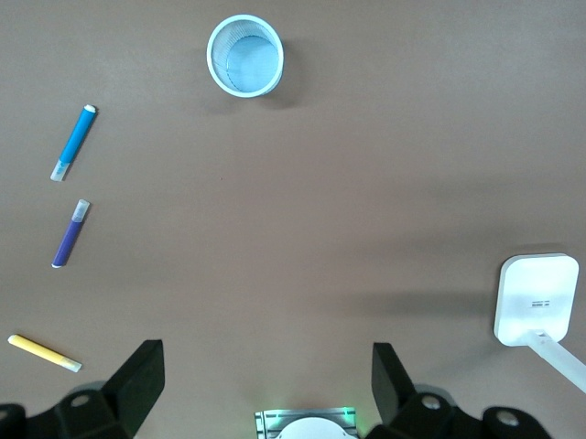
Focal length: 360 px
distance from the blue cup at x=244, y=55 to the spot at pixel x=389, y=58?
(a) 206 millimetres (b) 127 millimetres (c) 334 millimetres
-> (a)
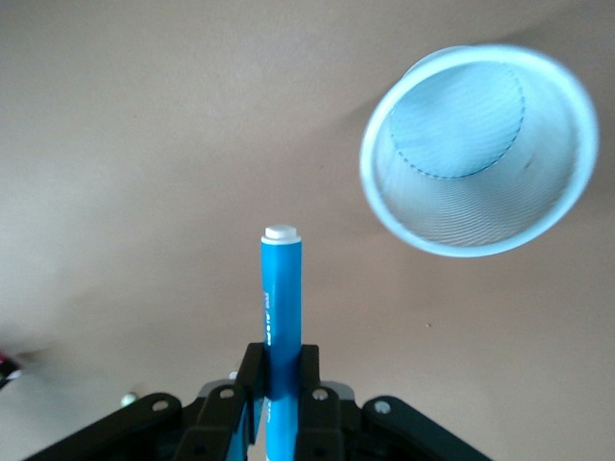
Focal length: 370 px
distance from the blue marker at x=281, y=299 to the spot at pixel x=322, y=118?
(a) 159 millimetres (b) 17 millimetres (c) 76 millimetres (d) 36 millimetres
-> (a)
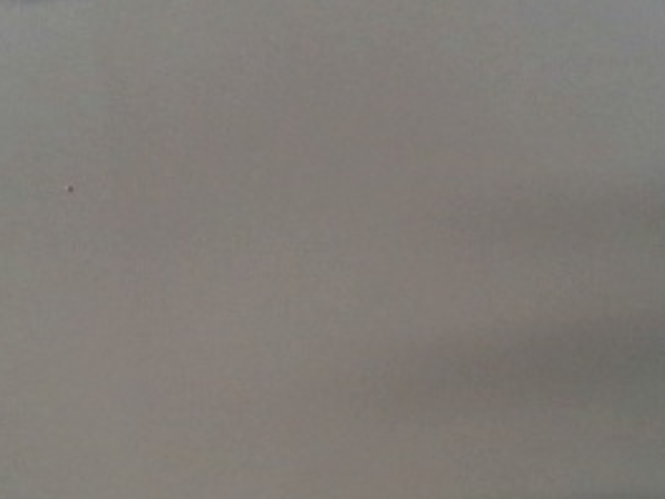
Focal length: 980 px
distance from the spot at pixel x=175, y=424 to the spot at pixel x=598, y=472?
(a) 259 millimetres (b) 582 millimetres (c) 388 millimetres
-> (a)
